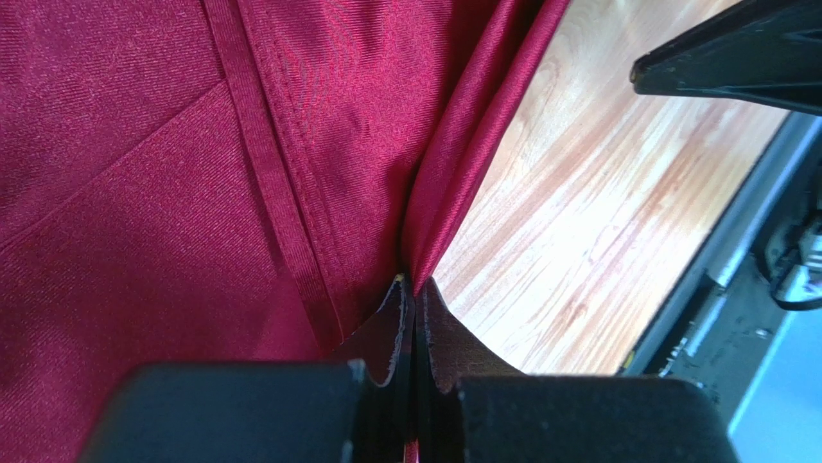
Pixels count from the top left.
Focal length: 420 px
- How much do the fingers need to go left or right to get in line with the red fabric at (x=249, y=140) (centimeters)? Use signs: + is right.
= -4.9
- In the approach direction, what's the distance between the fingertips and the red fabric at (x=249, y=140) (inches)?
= 0.7
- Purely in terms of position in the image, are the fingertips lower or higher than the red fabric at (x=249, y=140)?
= lower
